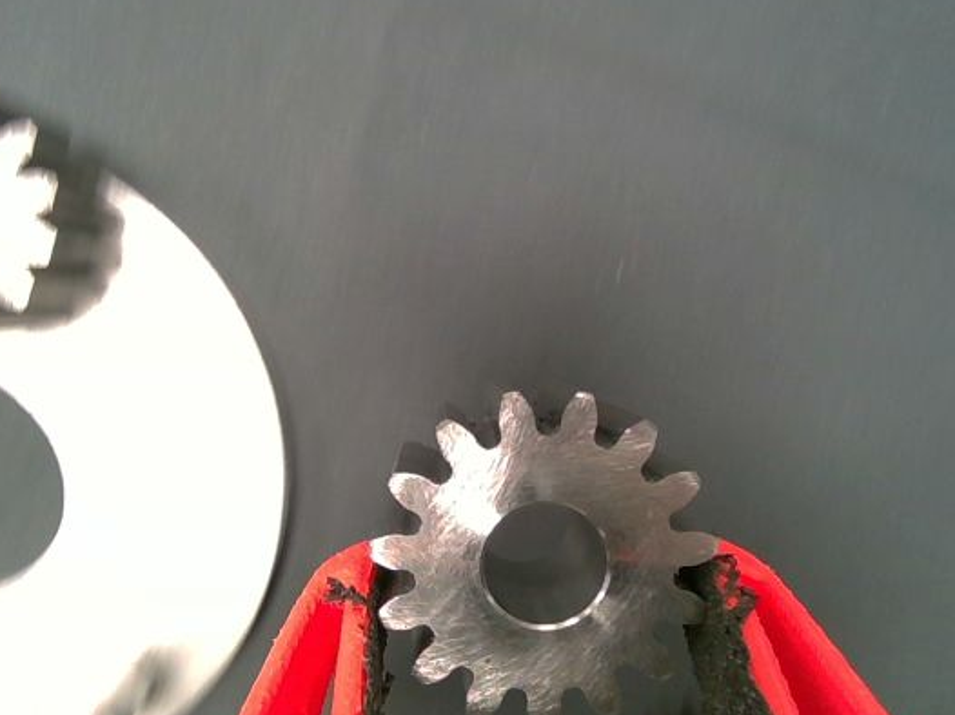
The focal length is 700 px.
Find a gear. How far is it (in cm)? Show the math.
Position in the image: (563, 467)
Edge pixels: (511, 688), (580, 392)
Span in pixels = sqrt((580 - 511)**2 + (688 - 392)**2) = 304 px
True span ~ 3.7 cm
Distance from the camera = focal length * true span / span in pixels = 700 * 3.7 / 304 = 8.5 cm
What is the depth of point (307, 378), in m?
0.147
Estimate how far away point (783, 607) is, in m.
0.077
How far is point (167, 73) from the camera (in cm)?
13.6
